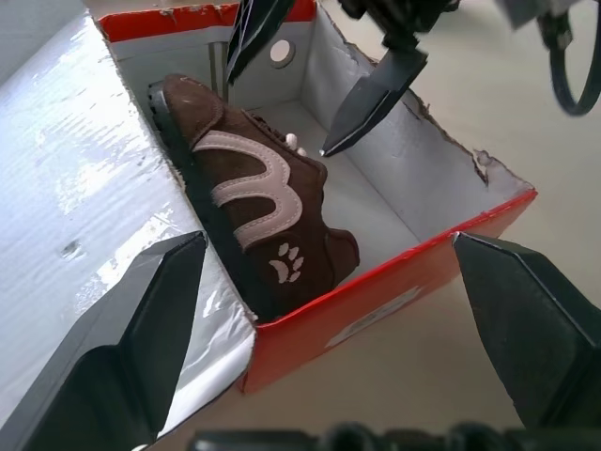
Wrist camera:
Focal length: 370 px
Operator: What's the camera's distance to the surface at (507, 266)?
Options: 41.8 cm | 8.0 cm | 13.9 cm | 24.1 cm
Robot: 8.0 cm
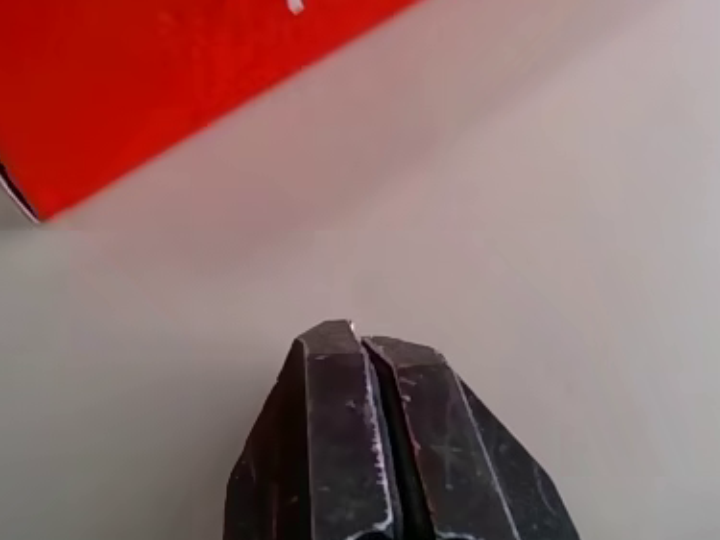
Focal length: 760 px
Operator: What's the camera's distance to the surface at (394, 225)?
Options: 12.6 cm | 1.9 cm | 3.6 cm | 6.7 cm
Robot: 12.6 cm
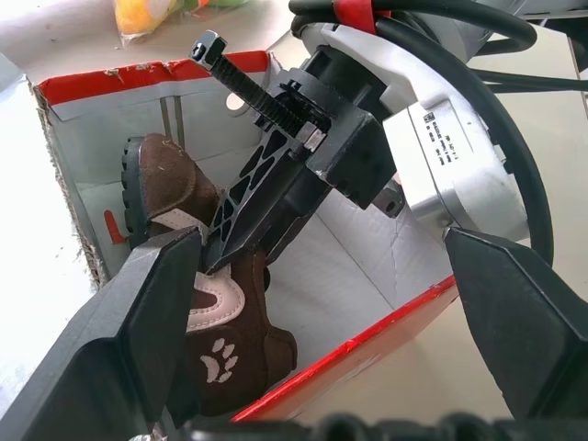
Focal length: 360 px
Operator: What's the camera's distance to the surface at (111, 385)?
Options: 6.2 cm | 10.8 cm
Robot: 6.2 cm
